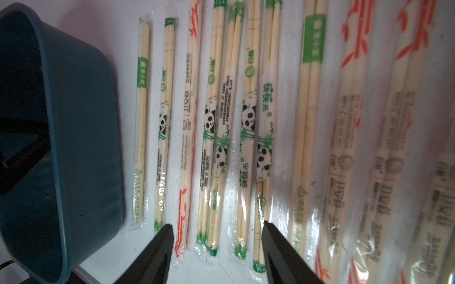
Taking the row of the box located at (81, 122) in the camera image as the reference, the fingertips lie below it.
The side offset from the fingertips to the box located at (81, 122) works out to 5.0 in left.
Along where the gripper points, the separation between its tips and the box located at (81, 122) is 2.9 in.
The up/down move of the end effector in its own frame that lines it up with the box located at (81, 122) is 1.5 in up.
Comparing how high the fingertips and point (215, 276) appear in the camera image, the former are higher.
